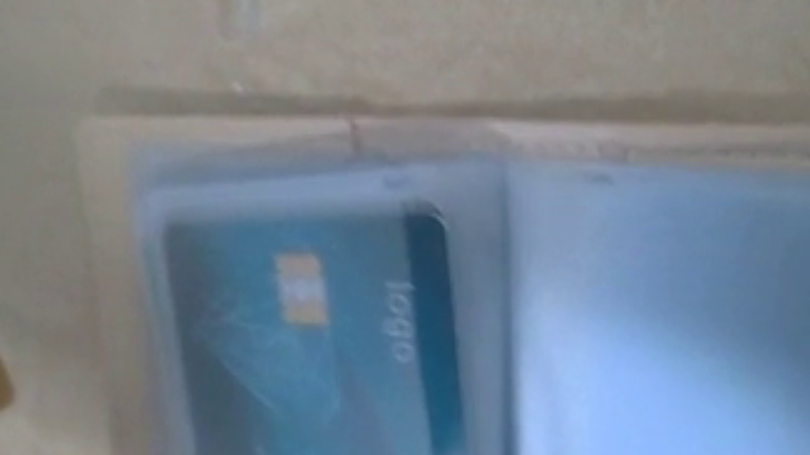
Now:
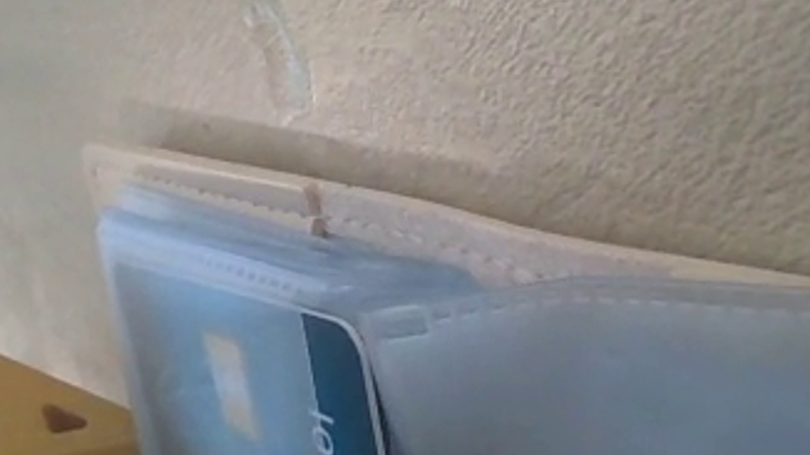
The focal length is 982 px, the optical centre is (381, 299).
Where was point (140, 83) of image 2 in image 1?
[79, 40]
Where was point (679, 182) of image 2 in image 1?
[525, 36]
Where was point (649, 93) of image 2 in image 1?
out of view
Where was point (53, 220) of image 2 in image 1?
out of view
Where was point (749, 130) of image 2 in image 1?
[562, 2]
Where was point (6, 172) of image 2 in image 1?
out of view
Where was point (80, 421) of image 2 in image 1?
moved
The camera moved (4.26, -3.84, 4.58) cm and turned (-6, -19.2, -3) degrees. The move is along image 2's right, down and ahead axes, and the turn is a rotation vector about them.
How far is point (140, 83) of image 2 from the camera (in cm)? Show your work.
Same point in image 1: (79, 40)
Lens distortion: small
Without the rotation = (79, 40) rotated by (6, 19.2, 3) degrees = (429, -68)
Parallax in x = 429 - 140 = 289 px
Pixels from centre = 429 - 381 = 48 px
Depth = (focal length * move right - pixels from centre * move ahead) / parallax = (982 * 4.26 - 48 * 4.58) / 289 = (4183.32 - 219.84) / 289 = 3963.48 / 289 = 13.7 cm
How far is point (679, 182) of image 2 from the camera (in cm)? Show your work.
Same point in image 1: (525, 36)
Lens distortion: small
Without the rotation = (525, 36) rotated by (6, 19.2, 3) degrees = (926, -100)
Parallax in y = -100 - 182 = -282 px
Pixels from centre = -100 - 299 = -399 px
Depth = (focal length * move down - pixels from centre * move ahead) / parallax = (982 * (-3.84) - (-399) * 4.58) / (-282) = (-3770.88 - (-1827.42)) / (-282) = -1943.46 / (-282) = 6.9 cm
